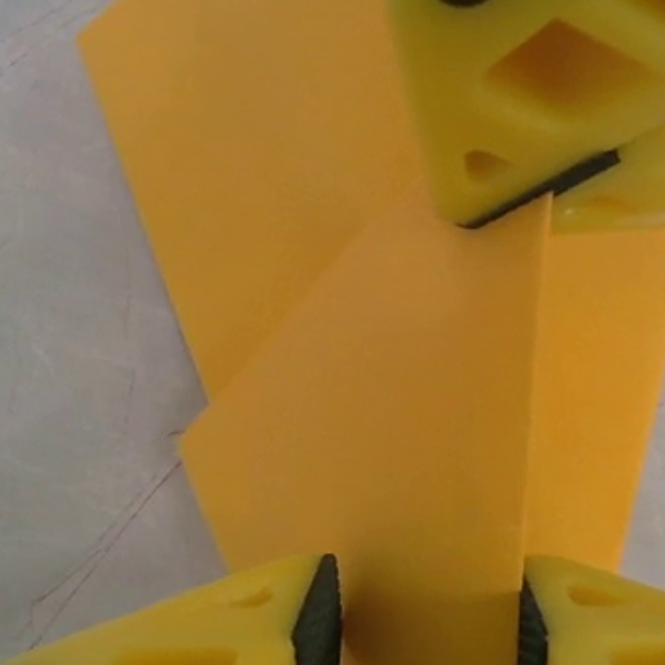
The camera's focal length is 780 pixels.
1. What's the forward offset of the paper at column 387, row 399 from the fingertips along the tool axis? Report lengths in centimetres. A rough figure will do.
1 centimetre.
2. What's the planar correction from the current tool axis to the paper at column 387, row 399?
You'd move 0.4 cm left and 2.1 cm up.
